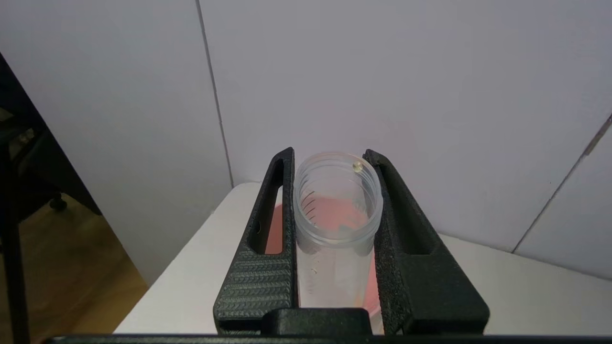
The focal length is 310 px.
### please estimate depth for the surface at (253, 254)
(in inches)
3.1 inches

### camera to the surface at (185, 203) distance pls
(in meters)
0.591 meters

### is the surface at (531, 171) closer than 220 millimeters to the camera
No

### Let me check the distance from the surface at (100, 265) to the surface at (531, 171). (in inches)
59.4 inches

